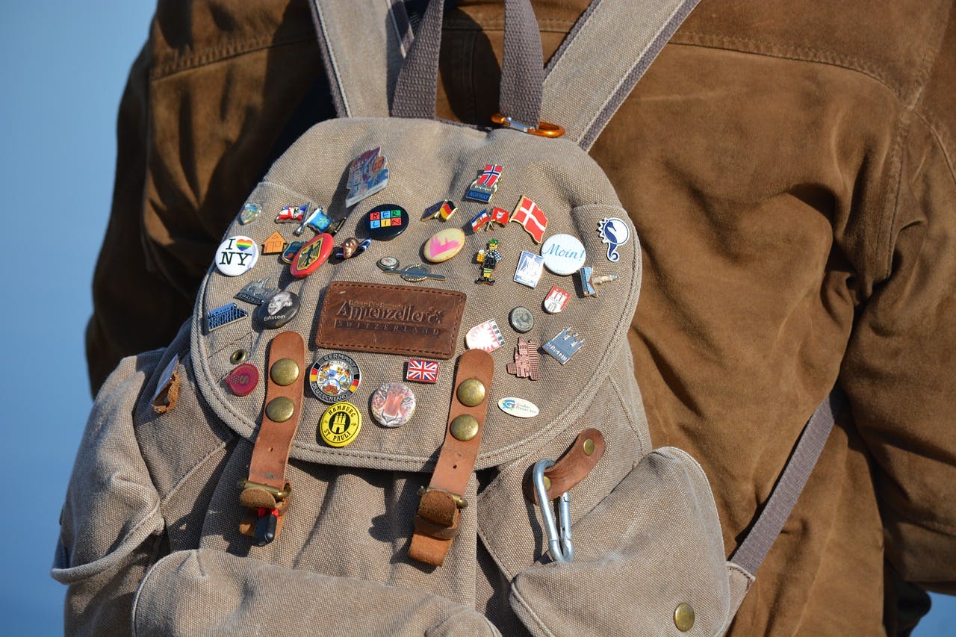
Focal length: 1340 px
> camera to the enamel pin seen at (366, 176) distance pls
Use a full sentence.
From the viewpoint of this photo, the enamel pin seen at (366, 176) is 79.7 cm away.
> Need to know the nearer one: the gray webbing strap seen at (788, 485) or the silver carabiner seen at (548, 514). Use a full sentence.
The gray webbing strap seen at (788, 485) and the silver carabiner seen at (548, 514) differ in depth, and the closer of them is the silver carabiner.
> What's the camera depth reading for the leather strap seen at (452, 467)? Use a full sentence.
The leather strap seen at (452, 467) lies at roughly 71.9 cm from the camera.
> What's the spatial distance between the silver carabiner seen at (548, 514) and the leather strap seen at (452, 467)? Use a full sentence.
Measured in 3D, the distance from the silver carabiner seen at (548, 514) to the leather strap seen at (452, 467) is 5.7 cm.
> What's the 3D distance the gray webbing strap seen at (788, 485) to the enamel pin seen at (366, 176)? Use a full sentence.
Taking depth into account, the gray webbing strap seen at (788, 485) and the enamel pin seen at (366, 176) are 34.8 cm apart.
> How far back from the lens is the point at (630, 131)? Use a full sentence.
Along the camera's viewing axis, the point at (630, 131) is 83.6 cm out.
